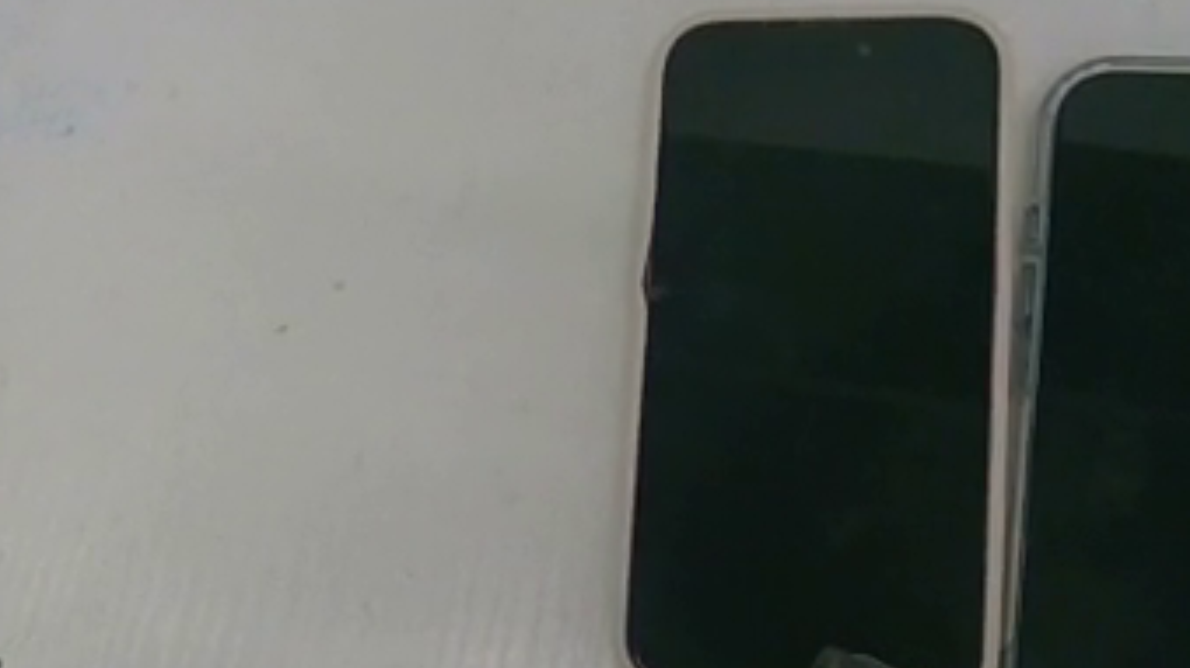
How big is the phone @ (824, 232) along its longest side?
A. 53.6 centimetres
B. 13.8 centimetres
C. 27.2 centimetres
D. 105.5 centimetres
B. 13.8 centimetres

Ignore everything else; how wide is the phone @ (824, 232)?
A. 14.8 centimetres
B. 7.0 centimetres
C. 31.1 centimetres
B. 7.0 centimetres

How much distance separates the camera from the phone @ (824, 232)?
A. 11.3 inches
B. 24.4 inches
A. 11.3 inches

